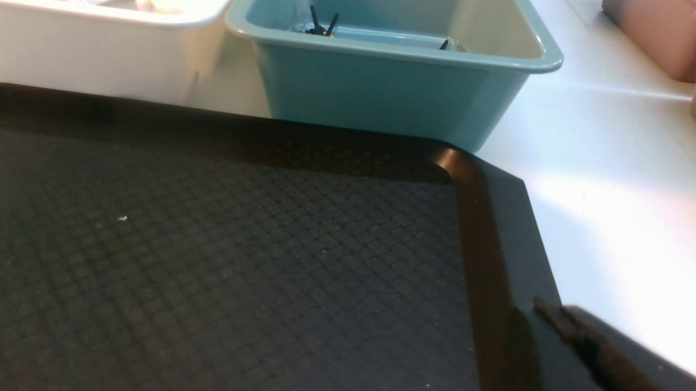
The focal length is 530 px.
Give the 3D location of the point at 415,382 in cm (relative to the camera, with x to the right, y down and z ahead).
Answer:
(3.2, 9.0, 25.3)

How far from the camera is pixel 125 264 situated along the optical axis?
298 millimetres

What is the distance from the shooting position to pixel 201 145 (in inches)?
15.49

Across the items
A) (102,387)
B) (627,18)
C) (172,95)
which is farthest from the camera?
(627,18)

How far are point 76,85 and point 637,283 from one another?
0.419 metres

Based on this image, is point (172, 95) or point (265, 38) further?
point (172, 95)

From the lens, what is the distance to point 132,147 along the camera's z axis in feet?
1.261

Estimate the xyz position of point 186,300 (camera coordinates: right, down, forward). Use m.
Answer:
(-0.086, 0.056, 0.281)

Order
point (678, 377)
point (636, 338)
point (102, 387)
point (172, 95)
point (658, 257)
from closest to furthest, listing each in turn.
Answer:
point (678, 377), point (102, 387), point (636, 338), point (658, 257), point (172, 95)

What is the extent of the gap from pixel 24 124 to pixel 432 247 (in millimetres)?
311

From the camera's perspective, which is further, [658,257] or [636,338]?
[658,257]

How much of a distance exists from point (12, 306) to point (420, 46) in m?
0.455

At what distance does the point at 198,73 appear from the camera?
0.418 m

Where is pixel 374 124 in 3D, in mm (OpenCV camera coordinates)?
(20, -54, 402)

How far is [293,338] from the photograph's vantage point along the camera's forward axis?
26.8 cm

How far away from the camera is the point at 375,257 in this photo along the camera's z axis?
31.8cm

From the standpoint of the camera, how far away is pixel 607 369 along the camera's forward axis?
3.28 inches

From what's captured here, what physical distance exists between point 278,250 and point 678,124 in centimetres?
39.9

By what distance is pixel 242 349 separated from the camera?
0.852 ft

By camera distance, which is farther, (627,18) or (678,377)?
(627,18)

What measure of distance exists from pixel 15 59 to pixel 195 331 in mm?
275

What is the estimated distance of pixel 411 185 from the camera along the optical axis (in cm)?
37.9

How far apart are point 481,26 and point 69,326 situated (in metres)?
0.429
